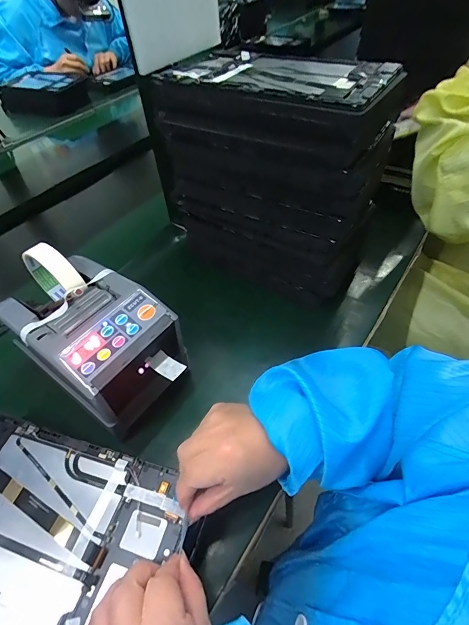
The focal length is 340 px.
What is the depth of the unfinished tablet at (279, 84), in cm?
39.4
